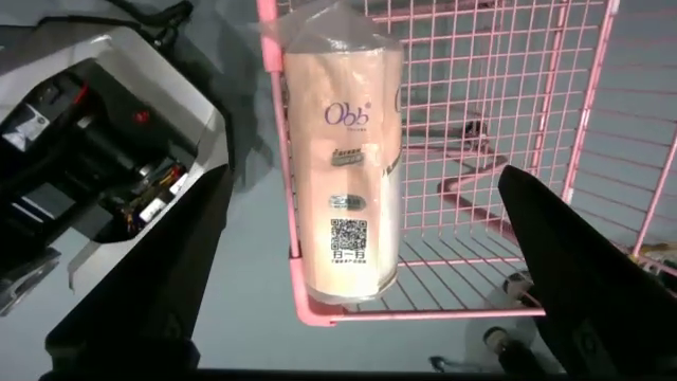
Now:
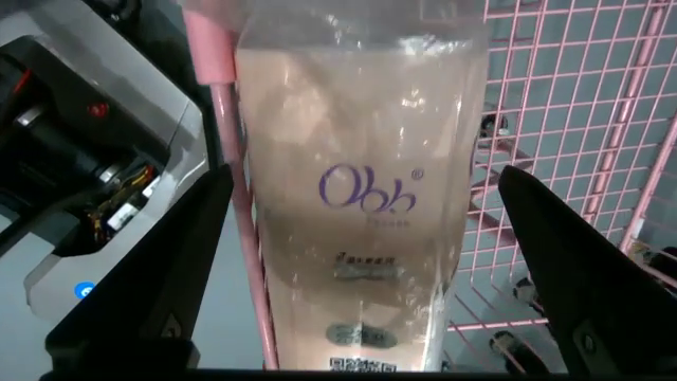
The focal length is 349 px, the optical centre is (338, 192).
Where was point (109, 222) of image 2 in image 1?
[140, 216]
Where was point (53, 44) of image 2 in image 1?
[109, 64]
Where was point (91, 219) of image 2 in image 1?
[124, 214]
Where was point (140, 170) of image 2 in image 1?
[166, 172]
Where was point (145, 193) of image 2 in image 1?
[172, 190]
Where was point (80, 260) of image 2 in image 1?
[118, 246]
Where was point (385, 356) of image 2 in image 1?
[360, 215]
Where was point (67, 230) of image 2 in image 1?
[102, 224]
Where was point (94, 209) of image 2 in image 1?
[126, 205]
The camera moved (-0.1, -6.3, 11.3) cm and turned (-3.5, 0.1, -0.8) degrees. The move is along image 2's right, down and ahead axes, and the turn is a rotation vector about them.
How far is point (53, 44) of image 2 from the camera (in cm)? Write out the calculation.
Same point in image 1: (109, 64)
Lens distortion: small
With the camera's turn undone = (109, 64) rotated by (3.5, -0.1, 0.8) degrees = (104, 36)
Disparity in x = 104 - 53 = 51 px
Pixels from centre = 104 - 338 = -234 px
Depth = (focal length * move right - pixels from centre * move ahead) / disparity = (349 * (-0.1) - (-234) * 11.3) / 51 = (-34.9 - (-2644.2)) / 51 = 2609.3 / 51 = 51.2 cm
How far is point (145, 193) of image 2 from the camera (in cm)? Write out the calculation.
Same point in image 1: (172, 190)
Lens distortion: small
With the camera's turn undone = (172, 190) rotated by (3.5, -0.1, 0.8) degrees = (171, 166)
Disparity in y = 166 - 193 = -27 px
Pixels from centre = 166 - 192 = -26 px
Depth = (focal length * move down - pixels from centre * move ahead) / disparity = (349 * (-6.3) - (-26) * 11.3) / (-27) = (-2198.7 - (-293.8)) / (-27) = -1904.9 / (-27) = 70.6 cm
